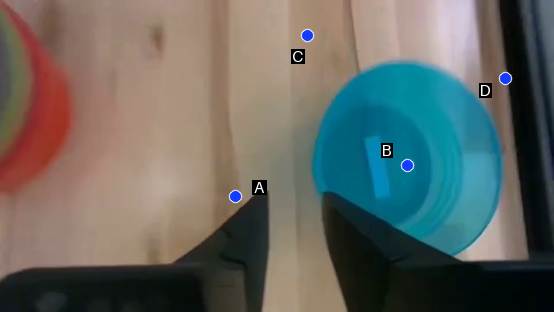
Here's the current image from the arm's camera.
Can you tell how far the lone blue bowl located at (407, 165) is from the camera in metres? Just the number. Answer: 0.220
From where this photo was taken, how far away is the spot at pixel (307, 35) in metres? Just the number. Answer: 0.225
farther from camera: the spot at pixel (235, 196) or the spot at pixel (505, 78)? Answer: spot at pixel (505, 78)
